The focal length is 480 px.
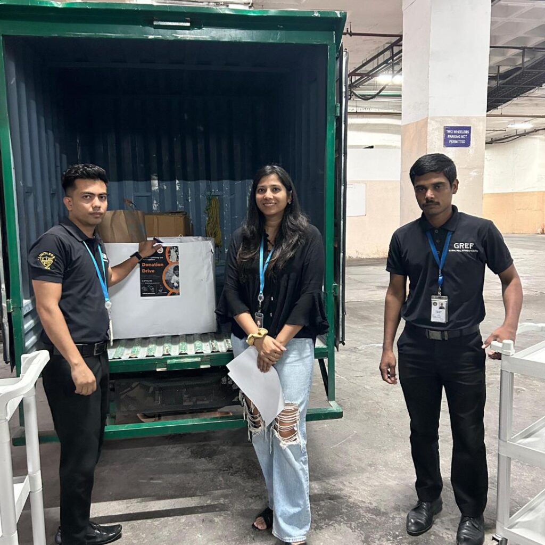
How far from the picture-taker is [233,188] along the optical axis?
13.5 feet

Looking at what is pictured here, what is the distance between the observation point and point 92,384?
78.4 inches

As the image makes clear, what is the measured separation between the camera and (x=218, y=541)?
7.60 ft

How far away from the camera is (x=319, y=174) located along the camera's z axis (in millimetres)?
2820

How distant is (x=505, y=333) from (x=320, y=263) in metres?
0.86

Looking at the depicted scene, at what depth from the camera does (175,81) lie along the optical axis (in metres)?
3.60

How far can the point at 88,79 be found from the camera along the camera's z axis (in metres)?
3.50

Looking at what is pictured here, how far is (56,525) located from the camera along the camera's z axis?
2.46 m

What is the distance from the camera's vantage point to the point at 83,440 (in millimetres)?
2053

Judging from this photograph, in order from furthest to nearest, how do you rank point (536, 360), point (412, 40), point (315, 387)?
point (412, 40), point (315, 387), point (536, 360)

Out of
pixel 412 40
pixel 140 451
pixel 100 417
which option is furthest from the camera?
pixel 412 40

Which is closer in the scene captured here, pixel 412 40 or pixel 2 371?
pixel 2 371

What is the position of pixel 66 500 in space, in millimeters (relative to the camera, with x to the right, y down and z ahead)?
(-895, 990, 2070)

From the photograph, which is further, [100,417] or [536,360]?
[100,417]

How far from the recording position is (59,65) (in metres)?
3.13

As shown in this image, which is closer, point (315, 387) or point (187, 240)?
point (187, 240)

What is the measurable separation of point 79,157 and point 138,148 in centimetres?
47

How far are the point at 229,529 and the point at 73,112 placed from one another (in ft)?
10.5

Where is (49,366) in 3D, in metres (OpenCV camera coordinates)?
(-0.94, 0.40, 2.01)

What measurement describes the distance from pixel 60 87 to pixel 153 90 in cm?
68

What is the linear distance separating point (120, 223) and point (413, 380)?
71.7 inches

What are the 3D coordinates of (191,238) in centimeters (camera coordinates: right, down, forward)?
(-51, -22, 301)

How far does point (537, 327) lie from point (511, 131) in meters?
21.5
